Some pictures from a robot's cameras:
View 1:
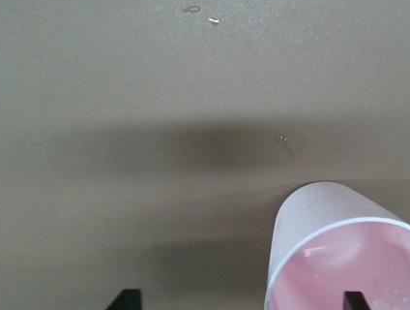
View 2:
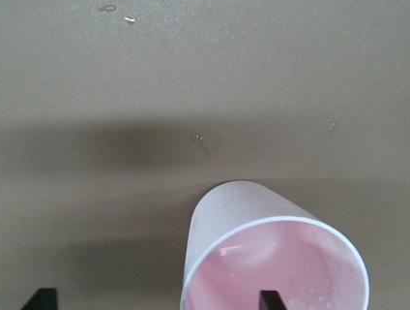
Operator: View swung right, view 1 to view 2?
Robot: Yes
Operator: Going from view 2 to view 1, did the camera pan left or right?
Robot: Left
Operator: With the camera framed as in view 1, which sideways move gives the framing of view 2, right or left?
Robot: Right
